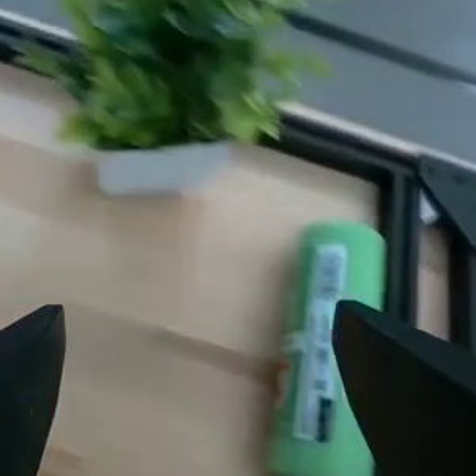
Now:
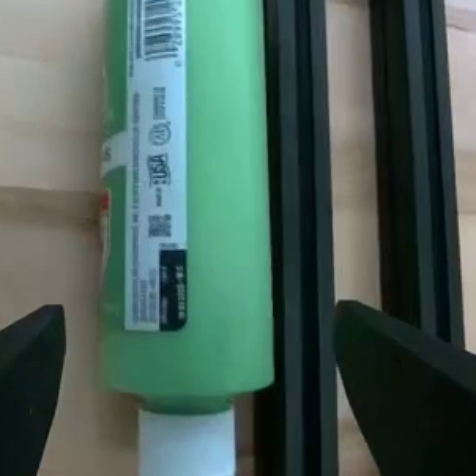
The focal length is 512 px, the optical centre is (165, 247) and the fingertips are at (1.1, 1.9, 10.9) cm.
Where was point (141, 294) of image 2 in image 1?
[306, 419]
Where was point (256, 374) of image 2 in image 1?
out of view
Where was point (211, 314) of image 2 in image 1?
[343, 436]
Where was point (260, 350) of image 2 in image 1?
[366, 466]
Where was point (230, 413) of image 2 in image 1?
out of view
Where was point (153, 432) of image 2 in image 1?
out of view
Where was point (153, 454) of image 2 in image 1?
out of view
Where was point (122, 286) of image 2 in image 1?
[293, 413]
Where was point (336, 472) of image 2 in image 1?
out of view
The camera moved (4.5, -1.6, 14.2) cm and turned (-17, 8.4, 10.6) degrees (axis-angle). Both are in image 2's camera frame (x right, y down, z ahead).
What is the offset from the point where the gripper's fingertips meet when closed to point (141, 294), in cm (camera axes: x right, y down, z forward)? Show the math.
In image 1: (306, 419)
Lens distortion: small
Corrected for the turn = (306, 419) rotated by (17, -8.4, -10.6) degrees = (237, 239)
Parallax in x = 237 - 141 = 96 px
Pixels from centre = 237 - 165 = 72 px
Depth = (focal length * move right - pixels from centre * move ahead) / parallax = (512 * 4.5 - 72 * 14.2) / 96 = (2304 - 1022.4) / 96 = 1281.6 / 96 = 13.3 cm
Right of the camera = (x - centre x) * depth / focal length = (141 - 165) * 13.3 / 512 = -0.6 cm
Down from the camera = (y - centre y) * depth / focal length = (294 - 247) * 13.3 / 512 = 1.2 cm
From the fingertips = (right, down, depth) - fingertips = (-0.6, 1.2, 13.3) - (1.1, 1.9, 10.9) = (-1.7, -0.7, 2.4) cm
Is that point where the fingertips would close? no
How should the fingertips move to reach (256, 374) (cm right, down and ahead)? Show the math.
In image 1: out of view, so can't triangulate
Depth ≈ 13.7 cm
Right of the camera = (x - centre x) * depth / focal length = (256 - 165) * 13.7 / 512 = 2.4 cm
Down from the camera = (y - centre y) * depth / focal length = (374 - 247) * 13.7 / 512 = 3.4 cm
From the fingertips = (right, down, depth) - fingertips = (2.4, 3.4, 13.7) - (1.1, 1.9, 10.9) = (1.3, 1.5, 2.8) cm
Is that point where the fingertips would close? no
